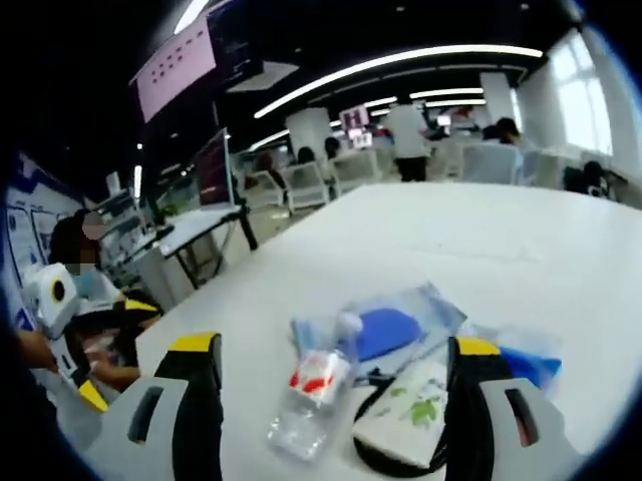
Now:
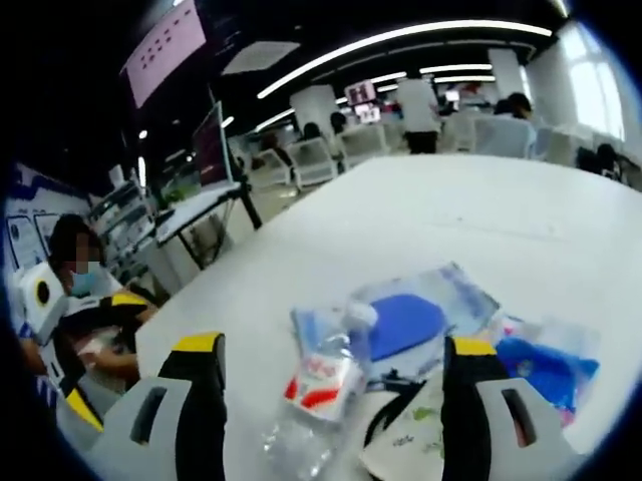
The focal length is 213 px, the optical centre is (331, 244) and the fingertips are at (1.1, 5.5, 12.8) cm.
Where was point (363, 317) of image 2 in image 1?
[352, 325]
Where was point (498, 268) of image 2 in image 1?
[470, 286]
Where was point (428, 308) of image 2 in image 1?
[406, 319]
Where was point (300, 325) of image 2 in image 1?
[299, 332]
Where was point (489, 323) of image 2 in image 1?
[458, 331]
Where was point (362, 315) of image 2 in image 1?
[351, 323]
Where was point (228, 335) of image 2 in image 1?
[224, 336]
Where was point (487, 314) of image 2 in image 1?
[456, 324]
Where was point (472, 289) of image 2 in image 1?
[445, 304]
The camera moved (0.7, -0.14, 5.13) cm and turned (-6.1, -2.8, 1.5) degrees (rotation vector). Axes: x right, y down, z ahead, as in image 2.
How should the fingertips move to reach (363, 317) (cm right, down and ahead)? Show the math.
Same point in image 1: (352, 325)
Lens distortion: too large to triangulate
Depth by eye: about 19.1 cm
Right of the camera: about 3.1 cm
Down from the camera: about 6.9 cm
Offset = (right, down, depth) - fingertips = (3.1, 6.9, 19.1) - (1.1, 5.5, 12.8) = (2.0, 1.4, 6.3) cm
Would the fingertips close on that exact spot? no
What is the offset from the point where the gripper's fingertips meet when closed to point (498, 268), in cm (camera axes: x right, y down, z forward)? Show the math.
Same point in image 1: (470, 286)
Lens distortion: too large to triangulate
Depth by eye: about 22.9 cm
Right of the camera: about 23.3 cm
Down from the camera: about 3.4 cm
Offset = (right, down, depth) - fingertips = (23.3, 3.4, 22.9) - (1.1, 5.5, 12.8) = (22.2, -2.1, 10.1) cm
Would the fingertips close on that exact spot? no
